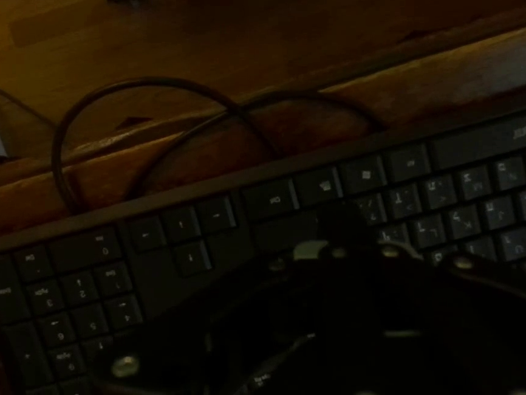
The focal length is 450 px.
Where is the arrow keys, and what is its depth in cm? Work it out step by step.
Pixel: (181, 225)
Endpoints: (176, 209), (186, 239)
Size in the image = sqrt((186 - 176)**2 + (239 - 209)**2) = 32 px
Real size ~ 1.7 cm
Depth = focal length * real size / size in the image = 450 * 1.7 / 32 = 23.9 cm
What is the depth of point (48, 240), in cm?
24.2
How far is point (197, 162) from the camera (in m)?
0.255
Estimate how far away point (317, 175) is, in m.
0.235
